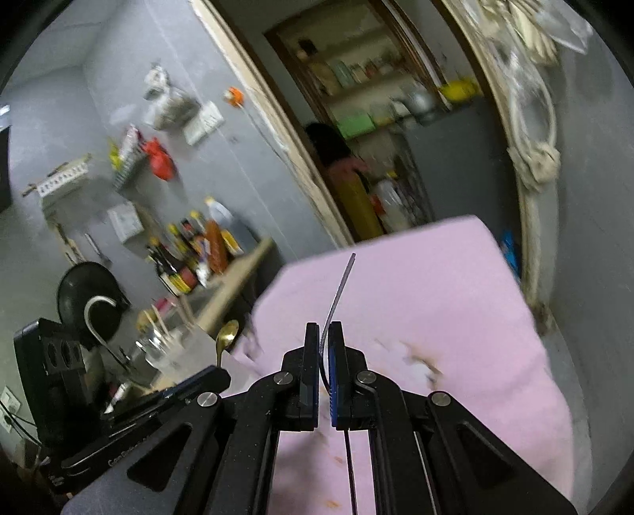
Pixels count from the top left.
**please estimate depth for the spot at pixel (198, 369)**
I'd say 25.6 cm.

**Could you estimate how far the spot at pixel (434, 153) is from the camera?**
The spot at pixel (434, 153) sits about 86.5 cm away.

**Range to the spot at pixel (450, 321)?**
Approximately 25.4 cm.

**Distance of the spot at pixel (367, 106) relative to the spot at pixel (434, 153)?**
It comes to 105.0 cm.

**Which one is farther, camera-wise: the spot at pixel (267, 254) or the spot at pixel (390, 325)?**
The farther one is the spot at pixel (267, 254).

